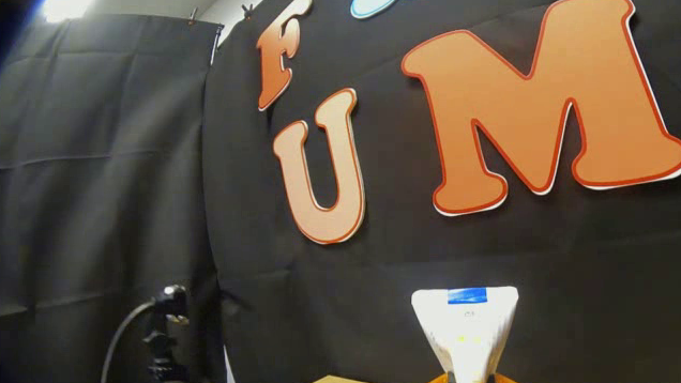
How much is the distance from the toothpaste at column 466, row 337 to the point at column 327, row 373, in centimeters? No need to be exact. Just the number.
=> 76
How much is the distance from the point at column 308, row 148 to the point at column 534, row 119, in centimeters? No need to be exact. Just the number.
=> 46
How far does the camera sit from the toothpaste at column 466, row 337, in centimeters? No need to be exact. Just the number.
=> 13
